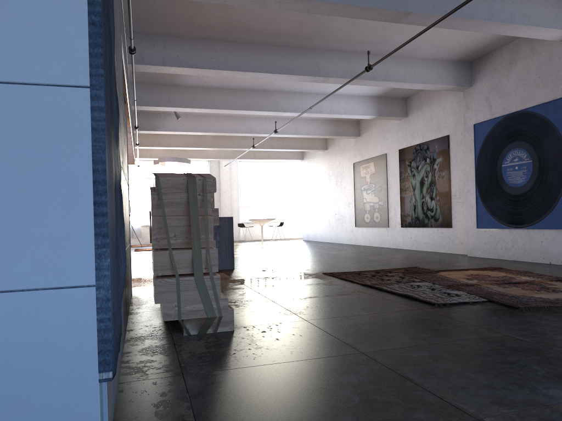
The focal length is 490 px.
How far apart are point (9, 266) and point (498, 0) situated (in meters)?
6.94

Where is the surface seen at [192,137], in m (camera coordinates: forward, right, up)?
(16.69, -3.74, 2.86)

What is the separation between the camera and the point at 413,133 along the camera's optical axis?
40.9 ft

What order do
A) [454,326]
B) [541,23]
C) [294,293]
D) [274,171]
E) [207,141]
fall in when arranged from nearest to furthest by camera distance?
[454,326] < [294,293] < [541,23] < [207,141] < [274,171]

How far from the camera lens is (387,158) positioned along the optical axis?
544 inches

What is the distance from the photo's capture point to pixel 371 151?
48.4ft

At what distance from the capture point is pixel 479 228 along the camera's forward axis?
9795 millimetres

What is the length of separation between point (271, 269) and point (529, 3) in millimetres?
5689

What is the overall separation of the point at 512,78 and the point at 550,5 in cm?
200

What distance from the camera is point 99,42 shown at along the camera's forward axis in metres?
1.73

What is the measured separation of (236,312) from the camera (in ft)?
15.0

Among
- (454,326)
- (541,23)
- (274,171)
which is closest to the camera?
(454,326)

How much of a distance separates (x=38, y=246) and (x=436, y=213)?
1074cm

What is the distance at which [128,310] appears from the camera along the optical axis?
451 centimetres

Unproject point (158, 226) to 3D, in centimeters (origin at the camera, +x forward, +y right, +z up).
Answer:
(369, -109, -4)

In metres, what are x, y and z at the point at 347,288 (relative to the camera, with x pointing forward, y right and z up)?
(5.98, 0.56, -0.83)

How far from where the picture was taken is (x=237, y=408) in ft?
7.27

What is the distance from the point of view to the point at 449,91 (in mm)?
10980

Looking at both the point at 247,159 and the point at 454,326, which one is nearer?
the point at 454,326

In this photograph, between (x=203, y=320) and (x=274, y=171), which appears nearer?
(x=203, y=320)

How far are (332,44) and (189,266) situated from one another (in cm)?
631

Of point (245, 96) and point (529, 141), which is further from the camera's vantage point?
point (245, 96)

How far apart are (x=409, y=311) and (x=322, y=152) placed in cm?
1477
